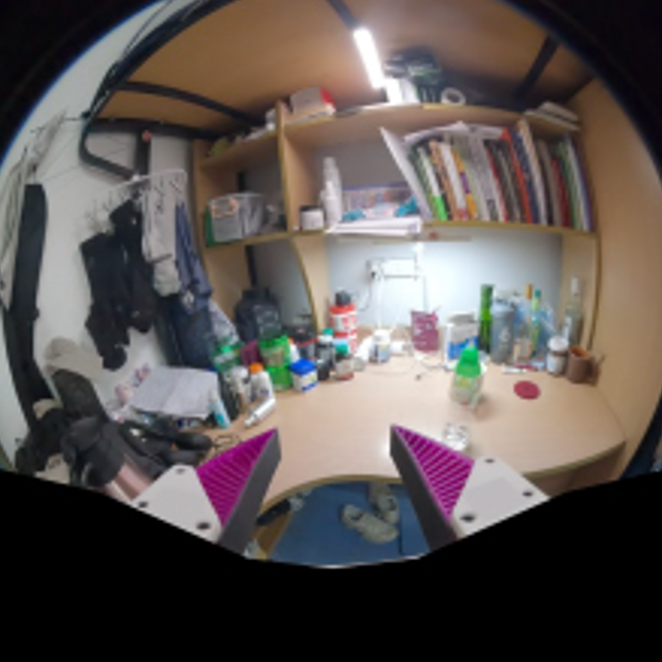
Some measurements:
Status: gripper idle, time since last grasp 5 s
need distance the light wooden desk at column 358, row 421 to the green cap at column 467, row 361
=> 0.321 m
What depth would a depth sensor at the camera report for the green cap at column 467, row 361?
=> 0.425 m
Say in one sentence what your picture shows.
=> It shows a wide-angle view of a messy desk area with bottles on the desktop, books on a shelf above and clothes hanging to the left.
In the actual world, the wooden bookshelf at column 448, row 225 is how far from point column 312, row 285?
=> 0.482 m
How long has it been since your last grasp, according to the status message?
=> 5 seconds
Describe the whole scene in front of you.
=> A cluttered desk with a curved front edge stands beneath shelves of books and boxes, lit by a bright tube light. Many bottles and small containers line the back and left of the desk, and dark clothes hang by the wall on the left. The two jaws of my gripper, with magenta inner surfaces, reach in from the bottom.
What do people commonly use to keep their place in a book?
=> A bookmark
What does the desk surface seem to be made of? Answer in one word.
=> Wood
